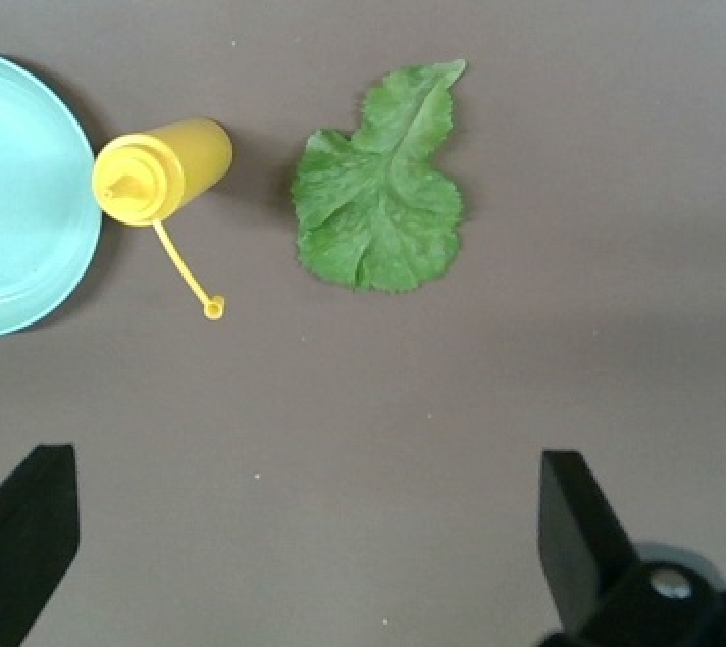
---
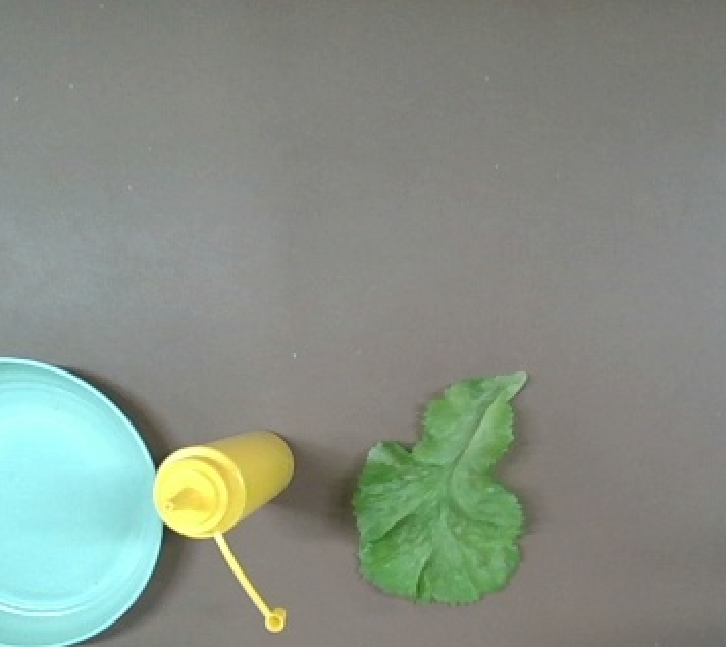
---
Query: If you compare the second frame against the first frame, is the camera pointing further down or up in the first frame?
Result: down
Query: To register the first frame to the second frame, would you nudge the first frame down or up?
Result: down
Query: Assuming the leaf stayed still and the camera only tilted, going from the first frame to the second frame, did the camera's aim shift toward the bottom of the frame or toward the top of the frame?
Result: toward the top of the frame
